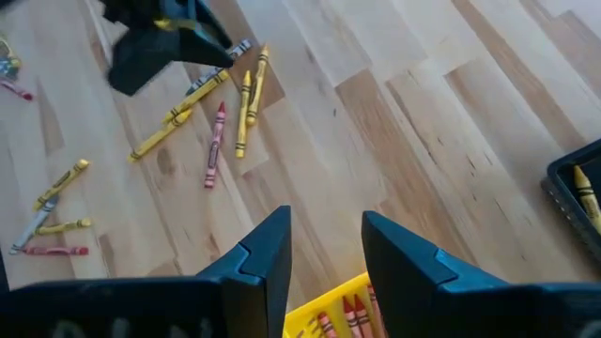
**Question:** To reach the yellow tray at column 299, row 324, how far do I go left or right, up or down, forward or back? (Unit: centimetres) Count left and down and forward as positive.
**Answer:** [1.6, 14.0, 8.3]

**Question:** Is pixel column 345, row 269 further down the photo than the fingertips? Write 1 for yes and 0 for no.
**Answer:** 1

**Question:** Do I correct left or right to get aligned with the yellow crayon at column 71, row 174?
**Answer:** left

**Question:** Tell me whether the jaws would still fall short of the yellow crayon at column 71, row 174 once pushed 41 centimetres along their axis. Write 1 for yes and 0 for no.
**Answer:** 0

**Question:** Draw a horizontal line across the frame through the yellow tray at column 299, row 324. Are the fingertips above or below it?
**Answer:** above

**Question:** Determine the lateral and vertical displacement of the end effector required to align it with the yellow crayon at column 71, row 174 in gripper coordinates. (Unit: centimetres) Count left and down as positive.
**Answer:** [28.9, 7.6]

